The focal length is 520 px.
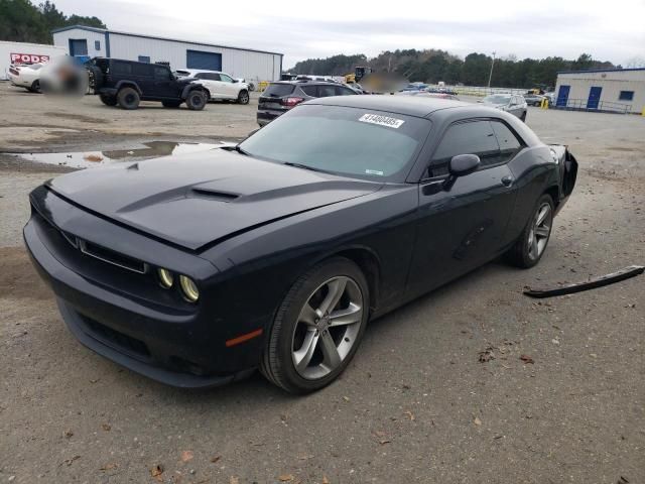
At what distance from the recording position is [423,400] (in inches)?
112

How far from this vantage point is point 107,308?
2.36 meters

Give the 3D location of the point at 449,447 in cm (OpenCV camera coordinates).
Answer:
(61, 99, 249)

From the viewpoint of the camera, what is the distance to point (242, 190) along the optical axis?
111 inches

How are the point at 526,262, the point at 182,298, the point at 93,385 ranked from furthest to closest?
the point at 526,262
the point at 93,385
the point at 182,298

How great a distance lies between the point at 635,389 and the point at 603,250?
298 centimetres

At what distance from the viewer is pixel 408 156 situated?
3391mm

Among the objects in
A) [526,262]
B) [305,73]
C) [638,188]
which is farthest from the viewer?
[305,73]

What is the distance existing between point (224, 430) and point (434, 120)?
244 centimetres

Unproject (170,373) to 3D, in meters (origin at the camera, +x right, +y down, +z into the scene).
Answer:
(-0.70, 0.61, 2.41)

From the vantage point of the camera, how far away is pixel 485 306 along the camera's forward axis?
412 centimetres

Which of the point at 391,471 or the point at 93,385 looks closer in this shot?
the point at 391,471

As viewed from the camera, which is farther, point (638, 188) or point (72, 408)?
point (638, 188)

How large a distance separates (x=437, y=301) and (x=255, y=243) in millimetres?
2222

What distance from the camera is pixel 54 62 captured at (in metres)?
15.8

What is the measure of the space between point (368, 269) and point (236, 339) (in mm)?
980

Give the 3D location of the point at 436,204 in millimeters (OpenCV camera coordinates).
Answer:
(735, -243, 3328)

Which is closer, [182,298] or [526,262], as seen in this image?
[182,298]

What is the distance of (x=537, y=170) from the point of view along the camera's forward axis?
4.62 metres

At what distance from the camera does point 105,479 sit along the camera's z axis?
215cm

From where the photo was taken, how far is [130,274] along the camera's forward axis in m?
2.39

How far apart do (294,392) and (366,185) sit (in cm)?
129

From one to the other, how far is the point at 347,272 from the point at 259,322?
0.61 metres
